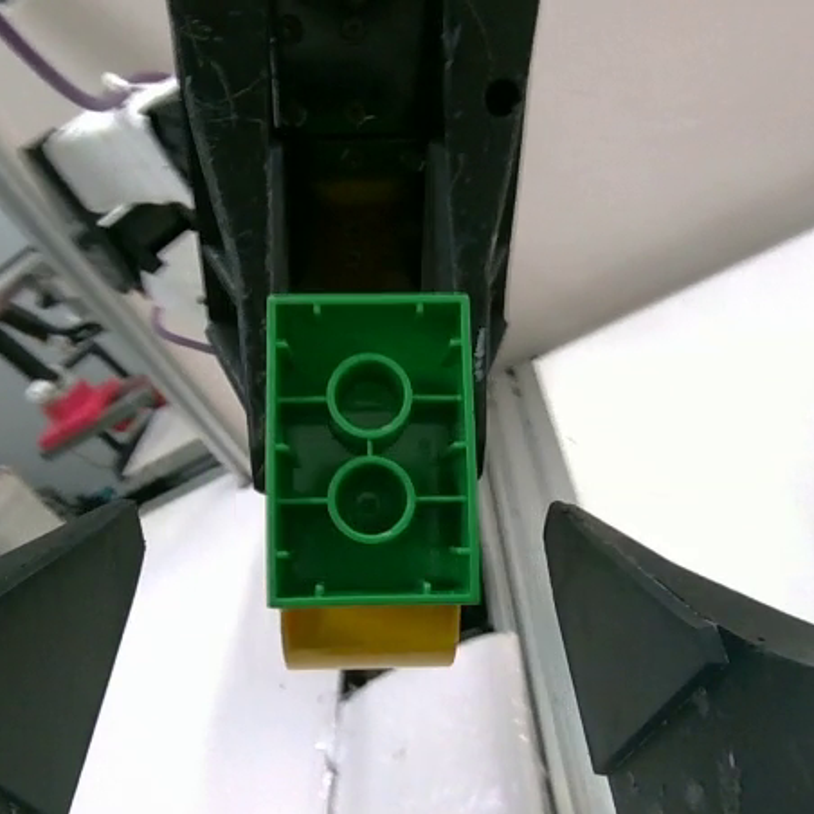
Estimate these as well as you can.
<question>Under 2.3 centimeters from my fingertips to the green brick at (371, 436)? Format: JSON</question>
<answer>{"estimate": false}</answer>
